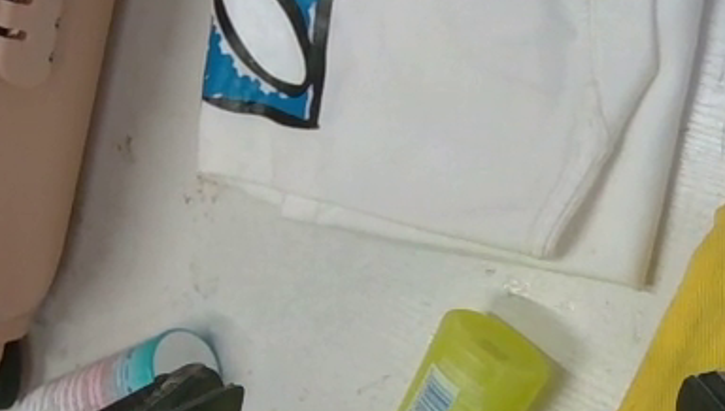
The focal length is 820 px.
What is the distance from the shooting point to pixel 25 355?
0.544m

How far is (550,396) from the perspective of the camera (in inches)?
13.01

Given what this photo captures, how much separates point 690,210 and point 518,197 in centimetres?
6.7

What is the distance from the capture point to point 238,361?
436 mm

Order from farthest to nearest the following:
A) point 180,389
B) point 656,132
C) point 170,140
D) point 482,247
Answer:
point 170,140, point 482,247, point 656,132, point 180,389

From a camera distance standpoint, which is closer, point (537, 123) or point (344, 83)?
point (537, 123)

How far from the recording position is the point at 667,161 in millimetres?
301

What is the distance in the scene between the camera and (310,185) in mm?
393

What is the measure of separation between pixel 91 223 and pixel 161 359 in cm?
12.5

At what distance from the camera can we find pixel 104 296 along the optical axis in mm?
499

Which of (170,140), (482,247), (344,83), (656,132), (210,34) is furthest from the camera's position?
(170,140)

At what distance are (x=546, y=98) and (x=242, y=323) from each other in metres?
0.203

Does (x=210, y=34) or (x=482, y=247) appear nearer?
(x=482, y=247)

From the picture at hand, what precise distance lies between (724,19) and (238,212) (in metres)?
0.252

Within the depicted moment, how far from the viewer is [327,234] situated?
15.76 inches

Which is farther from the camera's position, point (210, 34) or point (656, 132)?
point (210, 34)

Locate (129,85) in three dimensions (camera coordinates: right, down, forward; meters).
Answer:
(-0.127, -0.065, 0.484)

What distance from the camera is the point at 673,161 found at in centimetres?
30.2

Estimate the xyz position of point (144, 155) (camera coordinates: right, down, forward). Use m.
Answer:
(-0.118, -0.026, 0.477)

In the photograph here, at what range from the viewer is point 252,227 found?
0.430 meters

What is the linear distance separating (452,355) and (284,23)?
6.90 inches

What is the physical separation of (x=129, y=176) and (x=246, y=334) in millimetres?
121

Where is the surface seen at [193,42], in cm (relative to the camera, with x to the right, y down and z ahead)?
(-8.6, -8.4, 45.4)
